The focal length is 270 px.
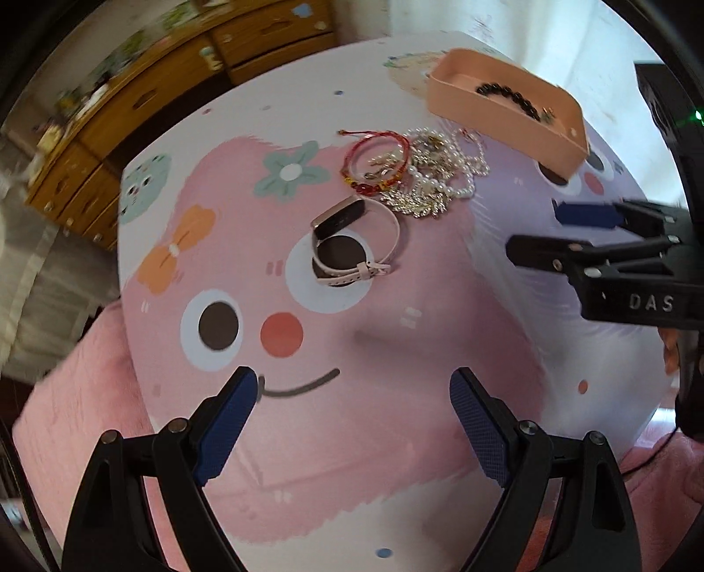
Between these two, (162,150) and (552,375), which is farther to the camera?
(162,150)

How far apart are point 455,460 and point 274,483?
0.138 m

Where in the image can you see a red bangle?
[374, 163]

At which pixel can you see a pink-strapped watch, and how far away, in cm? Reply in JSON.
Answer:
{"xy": [352, 247], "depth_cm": 20.5}

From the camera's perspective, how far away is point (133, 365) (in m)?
0.206

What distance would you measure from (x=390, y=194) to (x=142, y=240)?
0.274 meters

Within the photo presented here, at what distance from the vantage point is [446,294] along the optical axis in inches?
7.44

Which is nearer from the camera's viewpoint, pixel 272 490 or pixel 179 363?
pixel 272 490

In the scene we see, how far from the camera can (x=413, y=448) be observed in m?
0.167

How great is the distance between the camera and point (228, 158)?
24.8 cm

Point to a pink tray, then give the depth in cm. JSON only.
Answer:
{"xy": [497, 123], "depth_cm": 19.7}

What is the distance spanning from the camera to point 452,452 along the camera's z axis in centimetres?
16.2

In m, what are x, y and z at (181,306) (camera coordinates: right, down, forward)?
(-0.155, 0.007, 0.212)

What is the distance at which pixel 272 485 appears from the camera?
169 millimetres

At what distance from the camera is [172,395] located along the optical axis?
19.4 cm

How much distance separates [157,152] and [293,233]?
0.960 feet

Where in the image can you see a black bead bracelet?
(515, 99)

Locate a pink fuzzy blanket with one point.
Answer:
(88, 396)

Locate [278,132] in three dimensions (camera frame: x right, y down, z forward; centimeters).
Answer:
(-7.9, -18.1, 24.8)

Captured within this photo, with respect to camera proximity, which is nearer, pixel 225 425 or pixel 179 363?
pixel 225 425

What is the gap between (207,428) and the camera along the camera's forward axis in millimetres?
69

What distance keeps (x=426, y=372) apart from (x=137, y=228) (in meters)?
0.347
